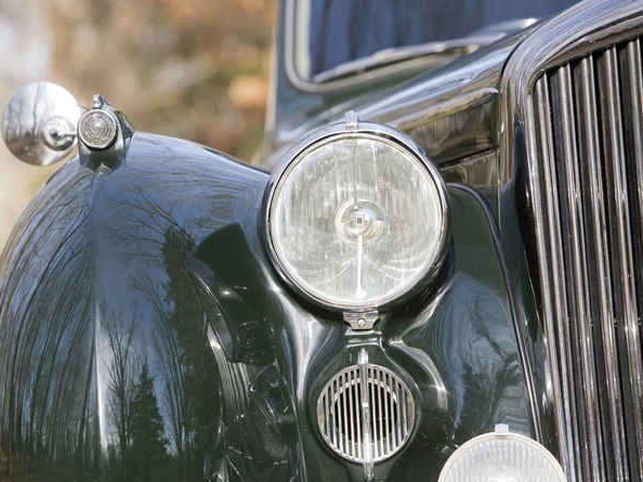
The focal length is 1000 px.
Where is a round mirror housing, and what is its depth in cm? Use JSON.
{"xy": [40, 124], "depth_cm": 145.4}
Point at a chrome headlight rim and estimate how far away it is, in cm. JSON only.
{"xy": [399, 145], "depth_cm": 124.9}
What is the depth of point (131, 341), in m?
1.224
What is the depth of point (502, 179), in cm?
134.4
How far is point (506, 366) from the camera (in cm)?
124.6
